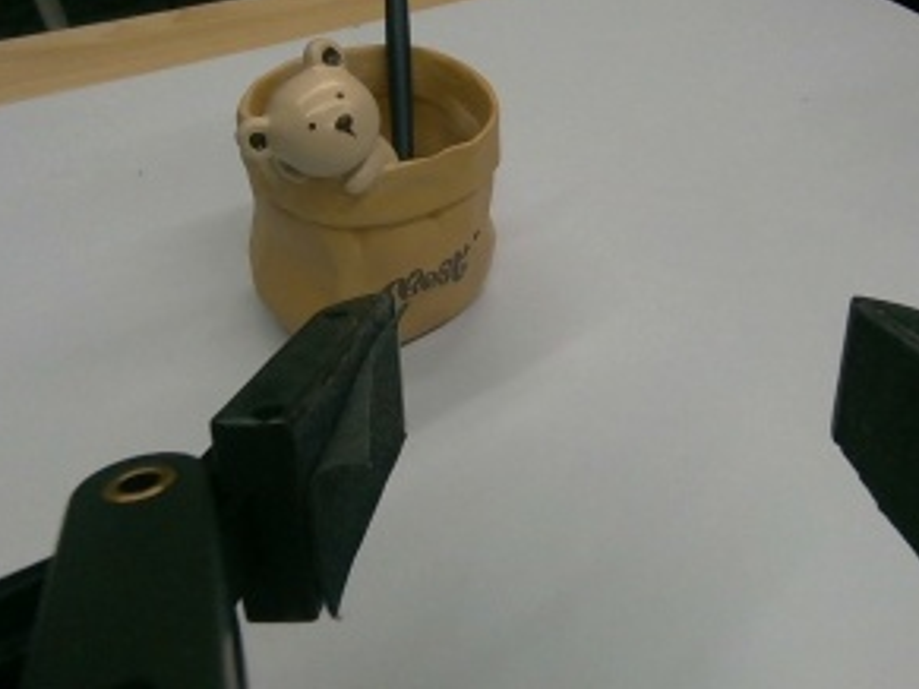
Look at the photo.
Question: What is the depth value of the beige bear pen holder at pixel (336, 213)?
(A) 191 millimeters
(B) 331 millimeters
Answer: A

